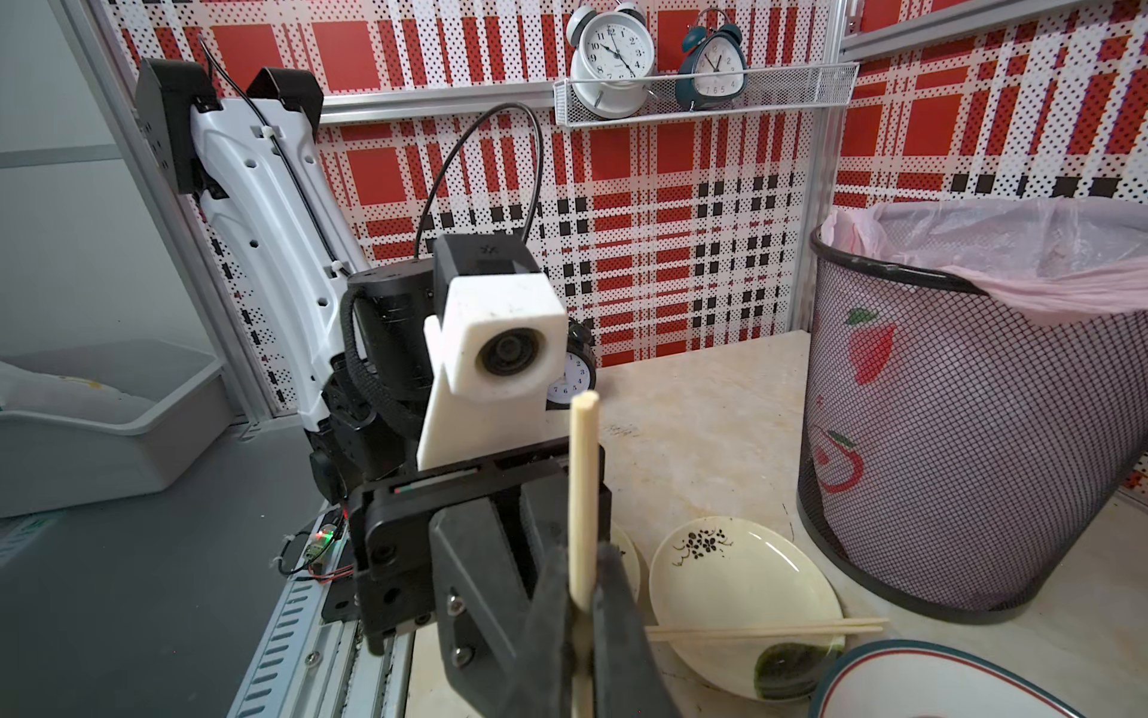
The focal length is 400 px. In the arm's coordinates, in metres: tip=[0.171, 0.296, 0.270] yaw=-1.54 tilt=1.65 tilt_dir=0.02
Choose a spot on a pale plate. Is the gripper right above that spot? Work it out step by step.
Pale plate: at (748, 584)
Spot straight below the gripper: (580, 582)
Offset right in the image ≈ 0.143 m
Offset up in the image ≈ 0.196 m
Image right, in the arm's axes = (cos(yaw), sin(yaw)) = (cos(-1.54), sin(-1.54)) = (0.031, -1.000)
Image up, in the arm's axes = (-sin(yaw), cos(yaw)) = (1.000, 0.031)
Move = offset right × image right + offset up × image up = 0.143 × (0.031, -1.000) + 0.196 × (1.000, 0.031) = (0.200, -0.137) m
Target = tip + move = (0.171, 0.296) + (0.200, -0.137) = (0.371, 0.159) m
Distance to move = √(0.200² + (-0.137)²) = 0.242 m
Lined up (within 0.02 m)? 0.242 ≥ 0.02, so no
